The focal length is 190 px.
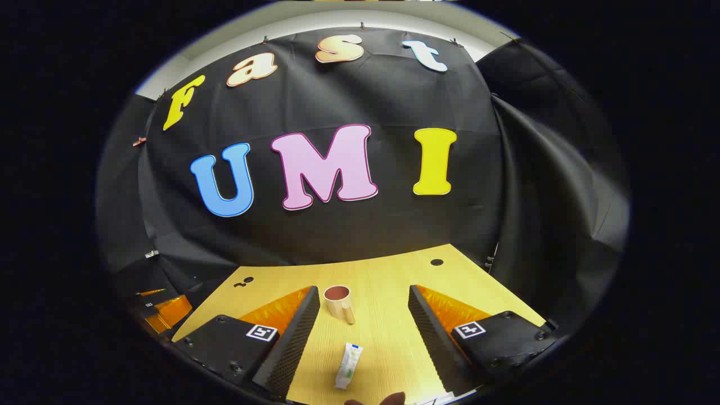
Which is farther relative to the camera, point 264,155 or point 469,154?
point 469,154

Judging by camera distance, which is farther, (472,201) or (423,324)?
(472,201)

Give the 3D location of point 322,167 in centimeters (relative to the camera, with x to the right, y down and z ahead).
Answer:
(-13.3, -15.6, 60.1)

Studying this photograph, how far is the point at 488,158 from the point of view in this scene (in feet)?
2.120

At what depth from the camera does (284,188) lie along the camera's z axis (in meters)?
0.608

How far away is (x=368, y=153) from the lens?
61.1cm

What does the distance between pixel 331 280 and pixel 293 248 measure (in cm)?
22.8

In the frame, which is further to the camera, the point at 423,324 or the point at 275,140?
the point at 275,140

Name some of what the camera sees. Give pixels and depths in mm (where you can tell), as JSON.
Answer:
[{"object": "cup", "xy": [338, 301], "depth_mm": 398}, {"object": "toothpaste", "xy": [349, 365]}]

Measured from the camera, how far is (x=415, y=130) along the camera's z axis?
59.4 centimetres

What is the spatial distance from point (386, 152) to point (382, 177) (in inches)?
4.10

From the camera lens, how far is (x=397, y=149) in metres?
0.617

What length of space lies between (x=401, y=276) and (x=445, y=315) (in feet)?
1.889

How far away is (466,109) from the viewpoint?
1.861 ft

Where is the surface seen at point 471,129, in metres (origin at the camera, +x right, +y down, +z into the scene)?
(0.472, -0.375, 0.600)

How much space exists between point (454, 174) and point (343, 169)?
1.468 ft

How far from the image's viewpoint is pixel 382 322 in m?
0.391

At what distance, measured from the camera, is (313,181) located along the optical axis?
0.613 m
